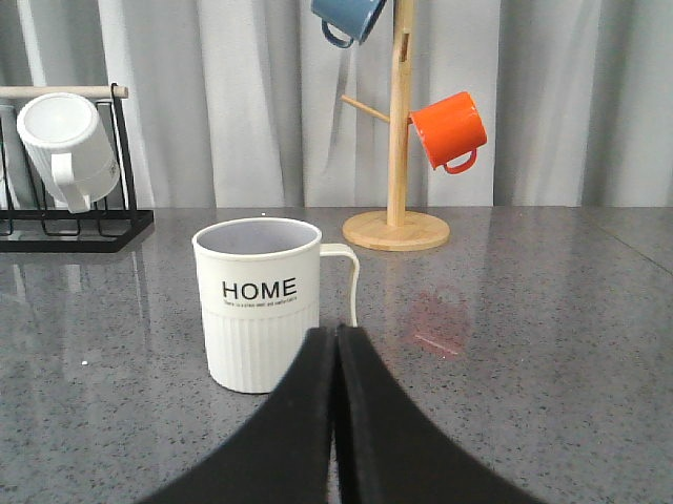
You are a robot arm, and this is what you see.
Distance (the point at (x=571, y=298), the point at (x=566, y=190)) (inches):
13
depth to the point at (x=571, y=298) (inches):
19
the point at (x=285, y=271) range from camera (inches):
12
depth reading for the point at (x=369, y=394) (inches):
3
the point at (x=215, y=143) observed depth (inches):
29
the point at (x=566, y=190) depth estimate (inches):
30
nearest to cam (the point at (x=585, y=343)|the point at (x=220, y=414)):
point at (x=220, y=414)
